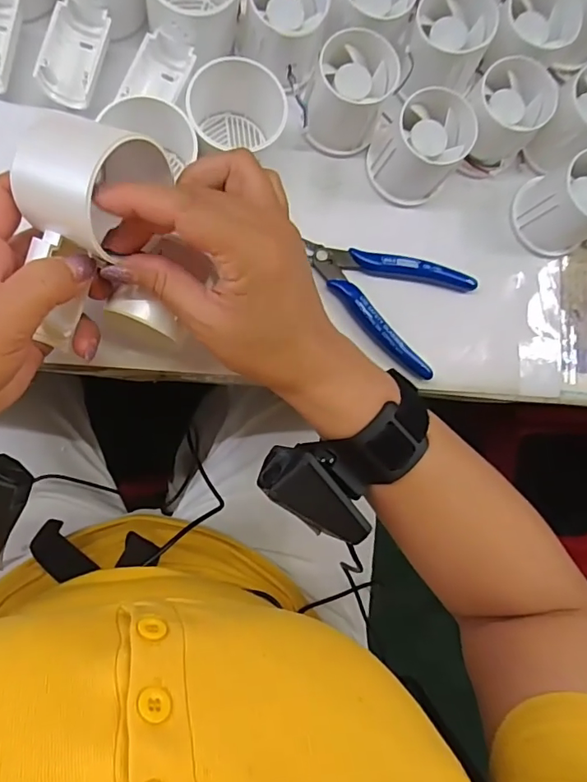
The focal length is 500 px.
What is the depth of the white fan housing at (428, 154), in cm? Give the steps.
Edge pixels: (465, 99), (375, 189)
Physical span: about 8.5 cm
Apparent span = sqrt((465 - 375)^2 + (189 - 99)^2) = 127 px
Depth = focal length * physical span / apparent span = 500 * 8.5 / 127 = 33.5 cm
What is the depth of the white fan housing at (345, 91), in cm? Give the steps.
Edge pixels: (377, 32), (318, 150)
Physical span: about 8.8 cm
Apparent span = sqrt((377 - 318)^2 + (150 - 32)^2) = 132 px
Depth = focal length * physical span / apparent span = 500 * 8.8 / 132 = 33.3 cm
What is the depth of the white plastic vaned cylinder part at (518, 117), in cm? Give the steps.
Edge pixels: (507, 56), (507, 159)
Physical span: about 7.0 cm
Apparent span = 159 - 56 = 103 px
Depth = focal length * physical span / apparent span = 500 * 7.0 / 103 = 34.0 cm
